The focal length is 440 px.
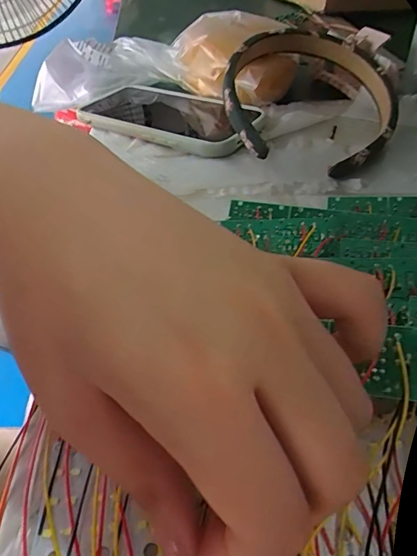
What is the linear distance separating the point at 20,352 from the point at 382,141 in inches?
11.77

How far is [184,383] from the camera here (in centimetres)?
9.5

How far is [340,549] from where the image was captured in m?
0.143

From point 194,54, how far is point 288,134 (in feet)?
0.397

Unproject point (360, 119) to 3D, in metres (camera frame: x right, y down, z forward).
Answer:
(0.132, -0.137, 0.380)

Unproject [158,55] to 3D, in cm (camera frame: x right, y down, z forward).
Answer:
(-4.9, -22.0, 43.5)

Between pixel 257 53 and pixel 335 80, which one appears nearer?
pixel 257 53

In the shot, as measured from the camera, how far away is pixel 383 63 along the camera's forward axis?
14.24 inches

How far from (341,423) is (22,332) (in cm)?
8.7

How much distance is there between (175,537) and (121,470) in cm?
2.5

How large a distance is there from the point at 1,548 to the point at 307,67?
456mm

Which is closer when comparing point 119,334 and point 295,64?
point 119,334

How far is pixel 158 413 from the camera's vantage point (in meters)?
0.099

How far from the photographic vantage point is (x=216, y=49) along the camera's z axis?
0.374m

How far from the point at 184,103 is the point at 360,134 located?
0.571 feet

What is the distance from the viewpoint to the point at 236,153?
13.35 inches

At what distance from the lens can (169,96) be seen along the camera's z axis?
43.4 centimetres

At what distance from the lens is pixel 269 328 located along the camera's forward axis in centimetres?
10.4

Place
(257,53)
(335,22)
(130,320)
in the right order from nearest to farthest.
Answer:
(130,320) < (257,53) < (335,22)

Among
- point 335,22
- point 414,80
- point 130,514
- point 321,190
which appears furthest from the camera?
point 335,22

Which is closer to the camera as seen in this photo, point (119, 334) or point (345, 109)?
point (119, 334)

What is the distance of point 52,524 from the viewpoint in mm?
152

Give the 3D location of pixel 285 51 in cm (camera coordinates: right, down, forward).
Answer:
(6.7, -19.6, 37.9)
